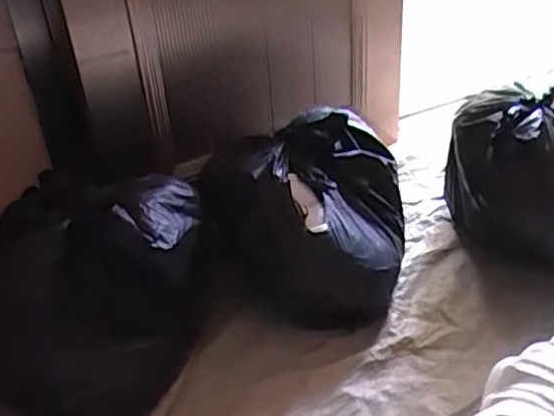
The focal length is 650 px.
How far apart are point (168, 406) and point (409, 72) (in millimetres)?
1060

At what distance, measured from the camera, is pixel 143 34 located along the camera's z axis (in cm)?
114.5

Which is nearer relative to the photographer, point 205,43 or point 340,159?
point 340,159

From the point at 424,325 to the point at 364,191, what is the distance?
263 millimetres

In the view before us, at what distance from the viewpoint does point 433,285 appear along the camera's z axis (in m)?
1.25

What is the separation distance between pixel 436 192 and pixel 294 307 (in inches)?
24.30

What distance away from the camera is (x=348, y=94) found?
1.59m

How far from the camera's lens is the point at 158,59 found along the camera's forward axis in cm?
122.1

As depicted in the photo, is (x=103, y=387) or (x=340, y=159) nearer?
(x=103, y=387)

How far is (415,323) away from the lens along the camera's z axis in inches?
45.50

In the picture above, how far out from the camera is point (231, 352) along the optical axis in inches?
42.08

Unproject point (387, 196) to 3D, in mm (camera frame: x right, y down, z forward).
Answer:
(208, -22, 1223)

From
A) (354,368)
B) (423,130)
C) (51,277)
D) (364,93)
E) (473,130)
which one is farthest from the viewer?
(423,130)

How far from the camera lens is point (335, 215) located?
1.12 m

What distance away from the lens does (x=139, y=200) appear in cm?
96.6

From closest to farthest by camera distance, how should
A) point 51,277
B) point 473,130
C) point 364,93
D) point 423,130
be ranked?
point 51,277 → point 473,130 → point 364,93 → point 423,130

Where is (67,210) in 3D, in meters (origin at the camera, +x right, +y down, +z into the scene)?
(-0.286, 0.003, 0.903)

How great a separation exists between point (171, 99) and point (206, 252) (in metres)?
0.43

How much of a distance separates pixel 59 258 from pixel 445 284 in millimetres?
710

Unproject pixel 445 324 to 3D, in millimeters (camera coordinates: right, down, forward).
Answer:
(303, 211, 1166)

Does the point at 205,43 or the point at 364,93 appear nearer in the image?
the point at 205,43

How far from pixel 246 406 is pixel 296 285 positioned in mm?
212

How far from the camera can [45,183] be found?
937 mm
